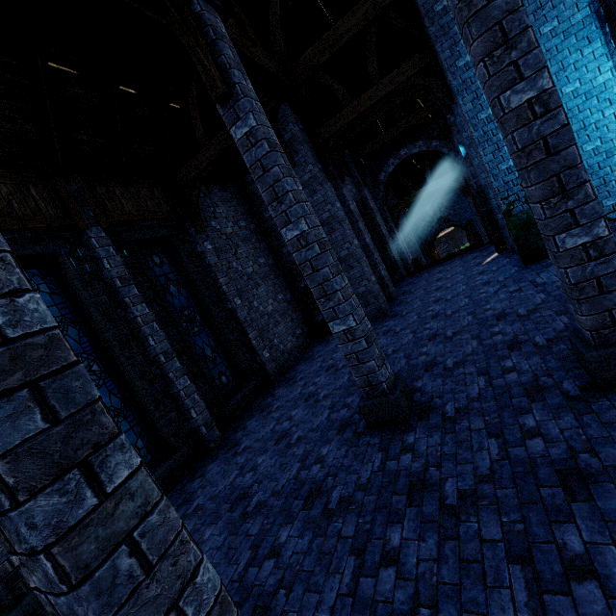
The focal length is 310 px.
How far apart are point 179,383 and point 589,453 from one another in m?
7.11

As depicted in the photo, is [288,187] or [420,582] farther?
[288,187]

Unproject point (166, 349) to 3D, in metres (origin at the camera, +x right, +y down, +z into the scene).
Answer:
(-3.32, 0.98, 7.20)

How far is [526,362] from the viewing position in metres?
4.86

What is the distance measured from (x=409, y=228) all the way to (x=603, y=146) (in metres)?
16.5

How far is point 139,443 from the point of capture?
256 inches

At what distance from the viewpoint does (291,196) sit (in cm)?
452

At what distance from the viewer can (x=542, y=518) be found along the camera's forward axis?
2.70 meters

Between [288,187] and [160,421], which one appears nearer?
[288,187]

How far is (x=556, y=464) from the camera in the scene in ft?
10.1

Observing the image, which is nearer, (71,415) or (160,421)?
(71,415)

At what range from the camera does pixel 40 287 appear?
19.9 ft

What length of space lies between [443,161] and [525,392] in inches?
890

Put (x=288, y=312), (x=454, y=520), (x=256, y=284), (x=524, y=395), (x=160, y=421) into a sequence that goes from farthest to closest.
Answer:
(x=288, y=312) > (x=256, y=284) > (x=160, y=421) > (x=524, y=395) > (x=454, y=520)

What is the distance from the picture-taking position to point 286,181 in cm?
450

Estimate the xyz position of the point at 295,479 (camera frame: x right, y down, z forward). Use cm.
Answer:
(-21, 271, 486)

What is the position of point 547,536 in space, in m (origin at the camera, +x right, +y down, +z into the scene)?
(1.99, 1.90, 2.56)

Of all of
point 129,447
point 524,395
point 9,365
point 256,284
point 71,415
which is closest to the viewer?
point 9,365

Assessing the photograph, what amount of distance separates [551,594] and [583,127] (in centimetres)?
1032

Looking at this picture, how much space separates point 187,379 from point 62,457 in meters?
6.40

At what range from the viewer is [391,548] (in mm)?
3096

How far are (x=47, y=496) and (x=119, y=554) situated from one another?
416 millimetres

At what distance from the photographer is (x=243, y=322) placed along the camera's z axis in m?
9.66
